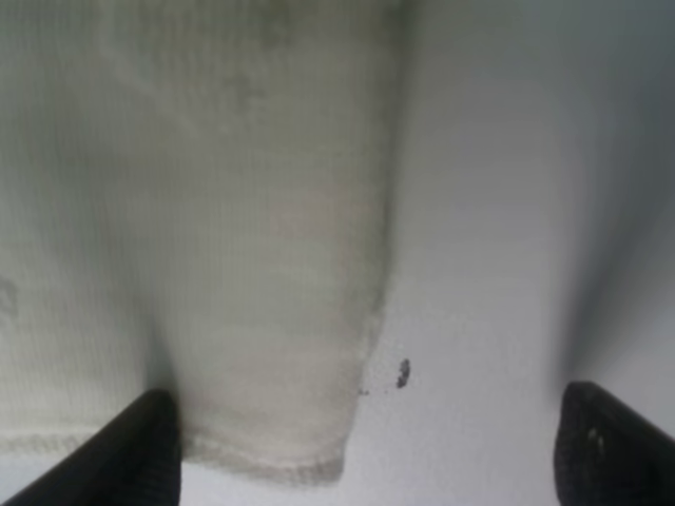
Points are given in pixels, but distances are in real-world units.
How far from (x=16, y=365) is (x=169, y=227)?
0.136ft

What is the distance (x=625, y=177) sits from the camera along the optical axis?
109 millimetres

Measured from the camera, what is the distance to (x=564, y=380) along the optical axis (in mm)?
123

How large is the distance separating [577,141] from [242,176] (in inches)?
2.21

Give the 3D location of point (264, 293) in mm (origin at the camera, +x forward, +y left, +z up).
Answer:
(116, 13, -8)

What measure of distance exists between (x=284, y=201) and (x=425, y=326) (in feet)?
0.12

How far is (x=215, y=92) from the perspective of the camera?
4.04 inches

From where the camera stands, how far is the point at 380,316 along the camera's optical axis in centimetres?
11.8

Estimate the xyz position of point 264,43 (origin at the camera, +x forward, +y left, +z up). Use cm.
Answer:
(10.0, 1.1, 3.2)

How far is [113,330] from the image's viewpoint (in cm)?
11.9

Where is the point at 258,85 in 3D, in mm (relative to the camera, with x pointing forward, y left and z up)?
(102, 12, 26)

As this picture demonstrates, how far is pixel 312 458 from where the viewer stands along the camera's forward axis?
12.9 cm

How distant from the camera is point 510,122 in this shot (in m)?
0.11

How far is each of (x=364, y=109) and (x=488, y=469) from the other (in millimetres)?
77

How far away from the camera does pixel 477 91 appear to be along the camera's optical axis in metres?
0.10

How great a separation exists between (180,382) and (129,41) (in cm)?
6.2

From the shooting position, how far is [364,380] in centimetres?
12.3
